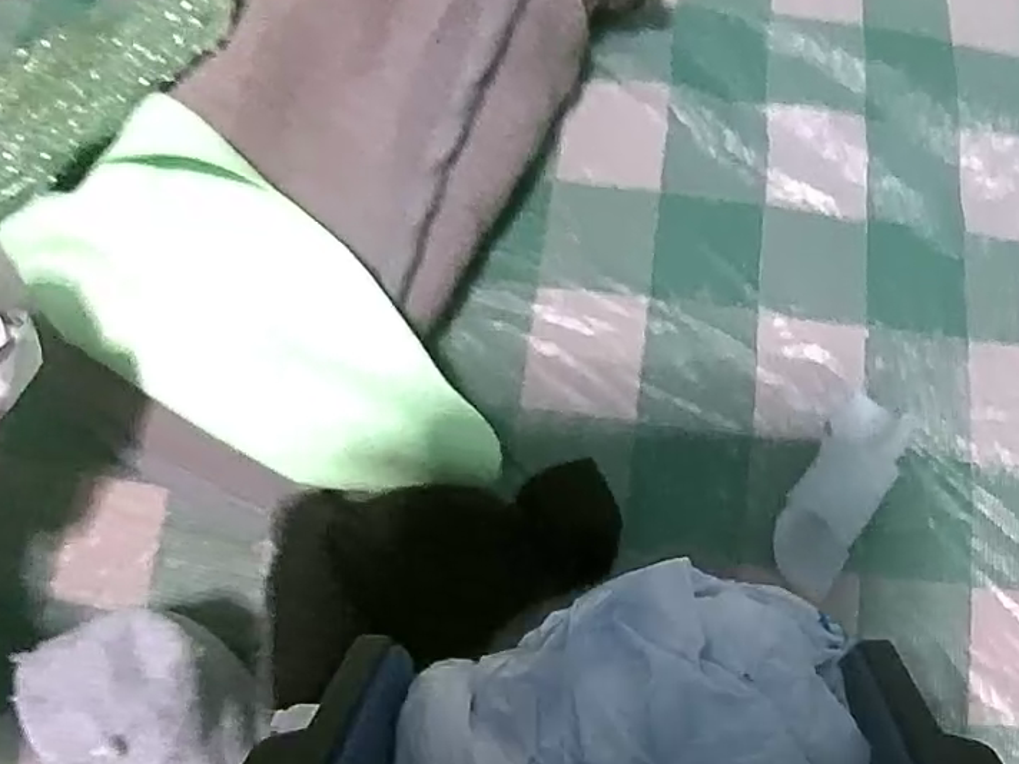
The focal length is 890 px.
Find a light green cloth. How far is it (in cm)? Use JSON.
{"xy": [232, 315], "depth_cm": 18.3}
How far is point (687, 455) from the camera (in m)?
0.221
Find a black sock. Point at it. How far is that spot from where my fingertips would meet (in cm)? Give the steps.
Where the fingertips would meet: pixel (631, 680), depth ≈ 12.9 cm
Black sock: pixel (447, 558), depth ≈ 17.7 cm
Forward = object depth - fingertip depth = 17.7 - 12.9 = 4.8 cm
Right of the fingertips ≈ -3.7 cm
Down from the fingertips ≈ -1.2 cm
Distance = √(forward² + right² + down²) = √(4.8² + (-3.7)² + (-1.2)²) = 6.2 cm
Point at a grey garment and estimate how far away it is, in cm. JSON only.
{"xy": [432, 43], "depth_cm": 20.3}
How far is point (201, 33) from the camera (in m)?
0.210
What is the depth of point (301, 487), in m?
0.194
